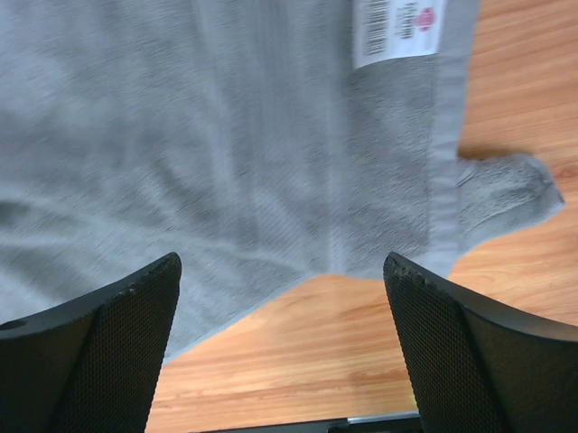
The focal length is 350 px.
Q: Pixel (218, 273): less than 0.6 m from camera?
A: Yes.
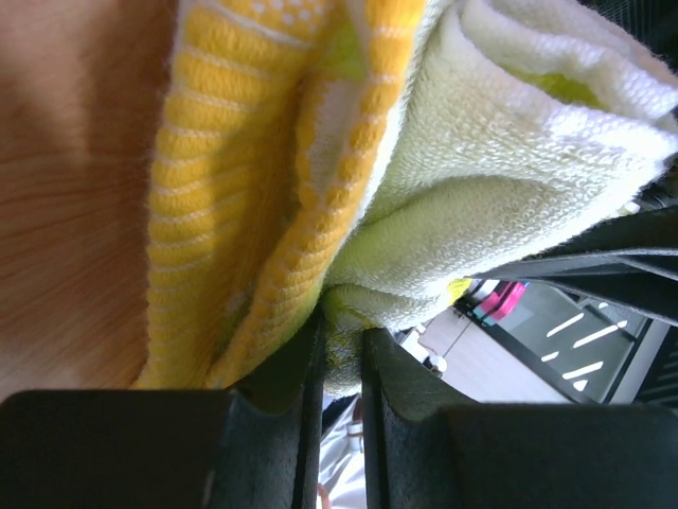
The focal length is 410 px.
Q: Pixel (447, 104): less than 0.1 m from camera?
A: Yes.
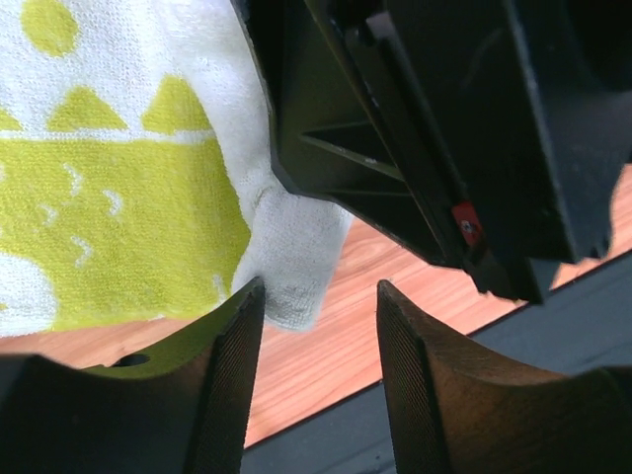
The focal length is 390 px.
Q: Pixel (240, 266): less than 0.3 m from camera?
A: Yes.
